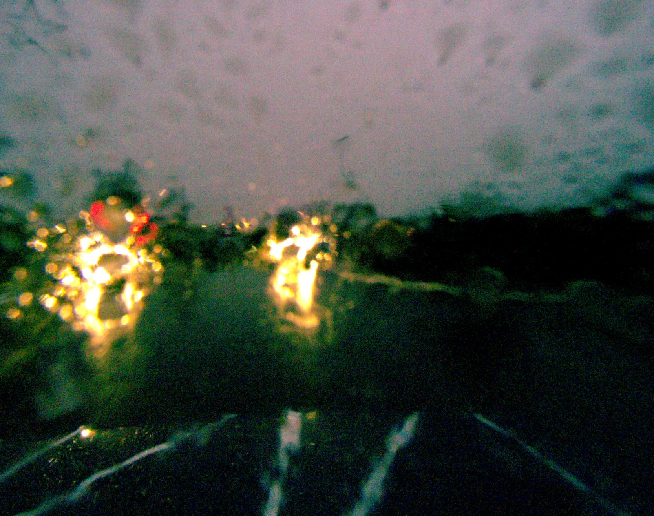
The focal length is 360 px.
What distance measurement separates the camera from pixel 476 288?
29.0ft

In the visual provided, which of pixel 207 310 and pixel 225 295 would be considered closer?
pixel 207 310

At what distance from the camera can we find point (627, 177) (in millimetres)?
76350

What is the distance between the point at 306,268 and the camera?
16.9m

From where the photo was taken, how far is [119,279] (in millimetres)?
13274

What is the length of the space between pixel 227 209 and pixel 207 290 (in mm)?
42629

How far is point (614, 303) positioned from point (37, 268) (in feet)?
47.1

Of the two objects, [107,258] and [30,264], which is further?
[107,258]

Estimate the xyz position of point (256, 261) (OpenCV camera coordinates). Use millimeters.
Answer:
(-5192, 222, 25451)

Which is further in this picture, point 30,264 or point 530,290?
point 30,264

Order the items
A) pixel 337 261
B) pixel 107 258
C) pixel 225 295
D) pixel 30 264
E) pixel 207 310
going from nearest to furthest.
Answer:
pixel 207 310
pixel 225 295
pixel 30 264
pixel 107 258
pixel 337 261

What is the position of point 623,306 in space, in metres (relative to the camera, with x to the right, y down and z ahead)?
(5.12, 0.81, 6.80)

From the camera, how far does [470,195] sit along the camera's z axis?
8.48 meters

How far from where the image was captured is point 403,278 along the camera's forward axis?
10746mm

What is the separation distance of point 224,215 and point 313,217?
15.3 m

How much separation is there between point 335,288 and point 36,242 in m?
9.15

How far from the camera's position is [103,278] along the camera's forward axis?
12.4 meters

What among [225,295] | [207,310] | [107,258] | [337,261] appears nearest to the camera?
[207,310]

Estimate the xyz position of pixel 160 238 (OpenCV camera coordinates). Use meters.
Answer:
(-14.24, -1.65, 29.25)

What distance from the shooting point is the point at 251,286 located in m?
10.7

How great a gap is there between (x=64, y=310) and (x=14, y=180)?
6.75 m

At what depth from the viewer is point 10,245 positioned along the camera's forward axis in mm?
9501

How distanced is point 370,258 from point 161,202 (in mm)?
19777
